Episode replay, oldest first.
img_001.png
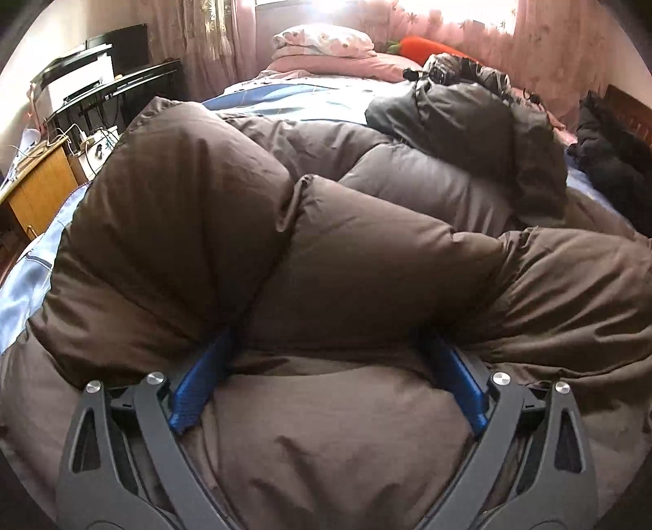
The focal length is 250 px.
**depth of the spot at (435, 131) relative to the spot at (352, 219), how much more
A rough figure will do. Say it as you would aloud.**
eight centimetres

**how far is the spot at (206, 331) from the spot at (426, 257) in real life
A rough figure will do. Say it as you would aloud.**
nine centimetres

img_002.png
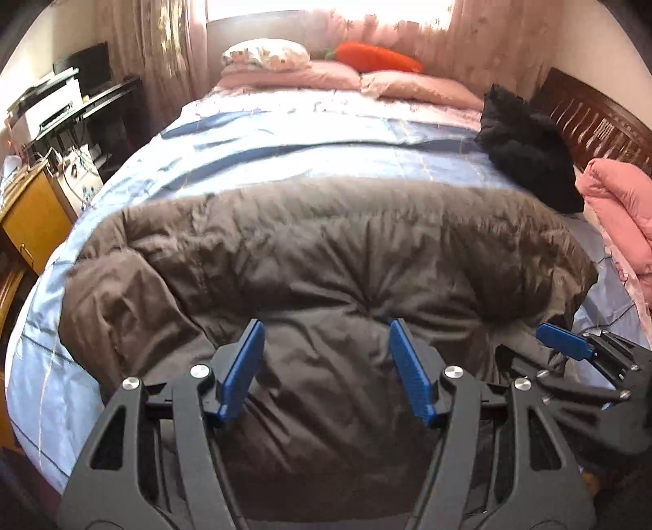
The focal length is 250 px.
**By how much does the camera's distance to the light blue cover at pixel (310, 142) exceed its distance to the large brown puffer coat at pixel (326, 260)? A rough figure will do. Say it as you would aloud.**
thirty-six centimetres

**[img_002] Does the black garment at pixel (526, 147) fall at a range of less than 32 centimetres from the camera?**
no

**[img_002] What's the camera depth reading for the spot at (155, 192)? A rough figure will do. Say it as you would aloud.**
thirty-seven centimetres

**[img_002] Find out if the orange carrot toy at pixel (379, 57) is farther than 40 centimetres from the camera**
yes

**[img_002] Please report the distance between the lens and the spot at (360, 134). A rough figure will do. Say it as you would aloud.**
fifty-five centimetres

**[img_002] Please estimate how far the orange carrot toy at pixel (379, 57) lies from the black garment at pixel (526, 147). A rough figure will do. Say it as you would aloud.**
ninety-seven centimetres

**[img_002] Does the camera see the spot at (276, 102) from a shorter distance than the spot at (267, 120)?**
no

